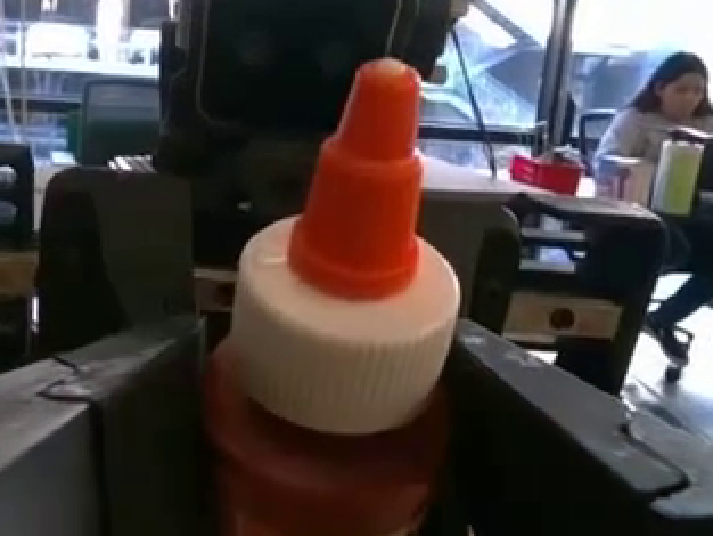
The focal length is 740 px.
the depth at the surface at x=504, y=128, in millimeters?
3429
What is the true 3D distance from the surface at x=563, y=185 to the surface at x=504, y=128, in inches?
46.2
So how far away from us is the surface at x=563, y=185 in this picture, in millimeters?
2319
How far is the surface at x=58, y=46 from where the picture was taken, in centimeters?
314.3
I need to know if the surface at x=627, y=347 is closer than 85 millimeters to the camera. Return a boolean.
False
